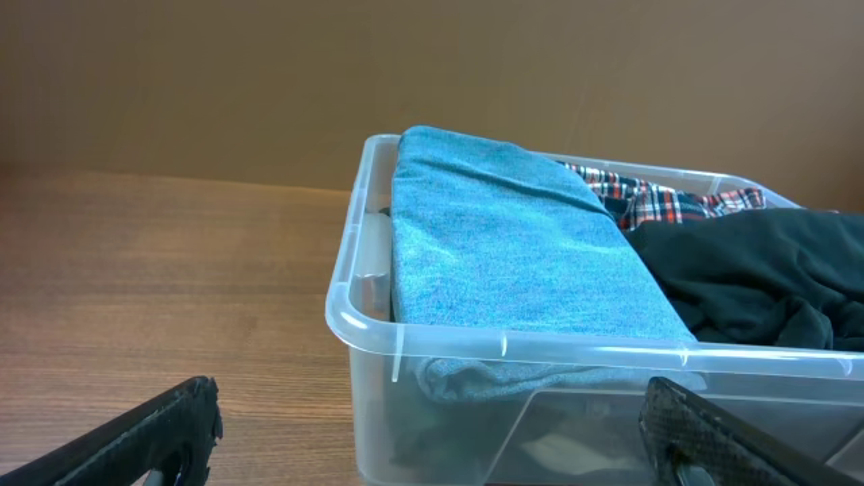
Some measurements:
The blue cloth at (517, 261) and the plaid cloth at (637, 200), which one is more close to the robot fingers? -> the blue cloth
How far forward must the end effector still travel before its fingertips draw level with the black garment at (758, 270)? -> ~16.3 centimetres
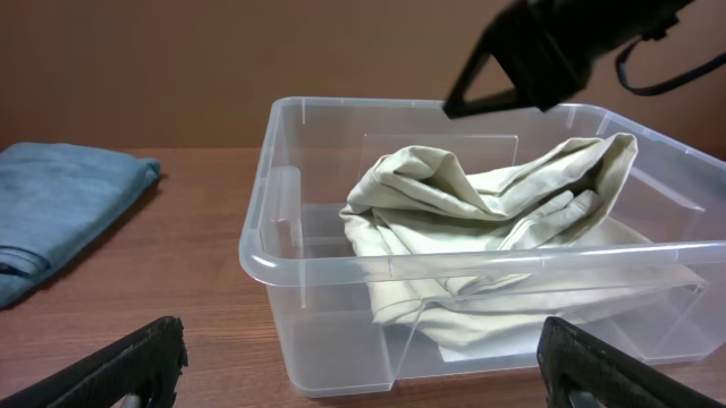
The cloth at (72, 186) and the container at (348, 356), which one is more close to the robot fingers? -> the container
